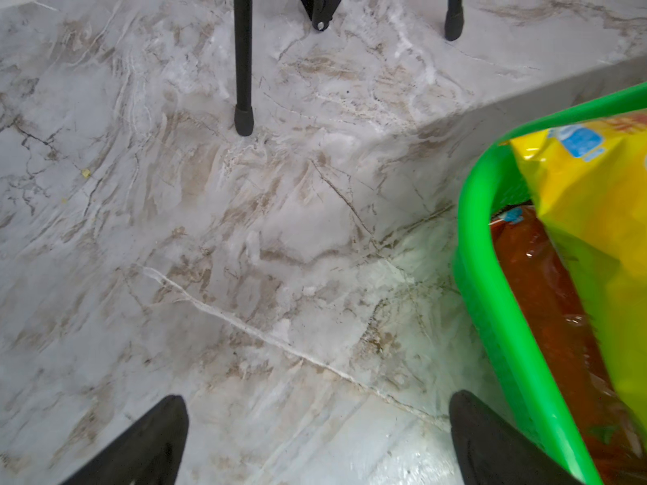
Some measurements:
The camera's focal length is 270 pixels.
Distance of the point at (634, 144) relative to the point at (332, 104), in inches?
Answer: 8.8 inches
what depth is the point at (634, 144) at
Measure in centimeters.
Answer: 10.7 centimeters
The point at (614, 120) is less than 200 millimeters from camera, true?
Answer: Yes
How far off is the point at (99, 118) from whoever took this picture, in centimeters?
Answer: 27.2 centimeters
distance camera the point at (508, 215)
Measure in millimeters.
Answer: 183 millimeters
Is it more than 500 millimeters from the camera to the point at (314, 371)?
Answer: No
